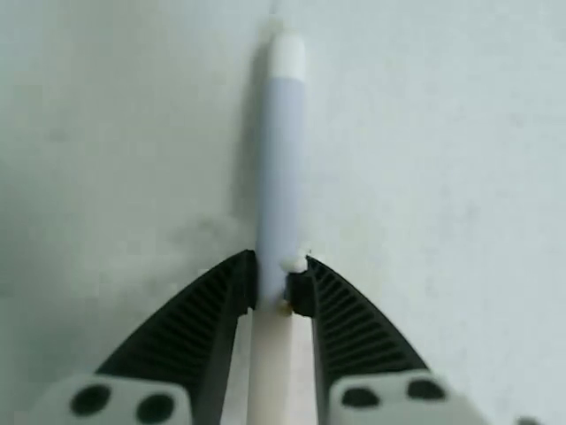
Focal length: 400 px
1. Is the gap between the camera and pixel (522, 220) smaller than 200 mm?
yes
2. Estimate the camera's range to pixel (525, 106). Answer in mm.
~138 mm
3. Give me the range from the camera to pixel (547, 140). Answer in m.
~0.140 m
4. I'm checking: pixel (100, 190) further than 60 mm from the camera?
yes
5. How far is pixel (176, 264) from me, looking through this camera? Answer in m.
~0.147 m
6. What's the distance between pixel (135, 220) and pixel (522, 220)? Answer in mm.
~141 mm
